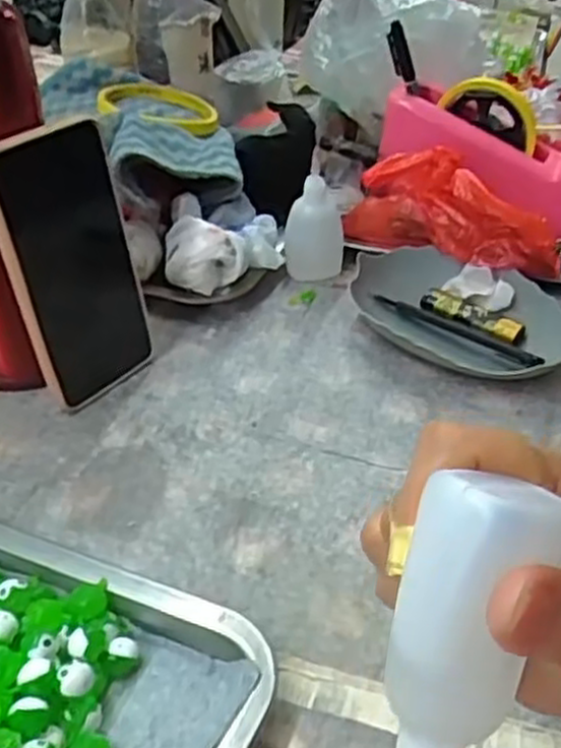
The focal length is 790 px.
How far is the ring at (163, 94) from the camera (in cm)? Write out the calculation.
Endpoints: (97, 94), (219, 123)
Actual span ≈ 10.4 cm
Span in the image = √((219 - 97)² + (123 - 94)²) = 125 px
Distance = focal length · actual span / span in the image = 790 · 10.4 / 125 = 65.7 cm
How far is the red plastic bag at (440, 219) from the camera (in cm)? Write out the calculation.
Endpoints: (343, 216), (560, 257)
Actual span ≈ 17.3 cm
Span in the image = √((560 - 343)² + (257 - 216)²) = 221 px
Distance = focal length · actual span / span in the image = 790 · 17.3 / 221 = 61.8 cm
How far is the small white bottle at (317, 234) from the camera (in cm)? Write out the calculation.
Endpoints: (313, 174), (313, 281)
Actual span ≈ 8.5 cm
Span in the image = 281 - 174 = 107 px
Distance = focal length · actual span / span in the image = 790 · 8.5 / 107 = 62.8 cm
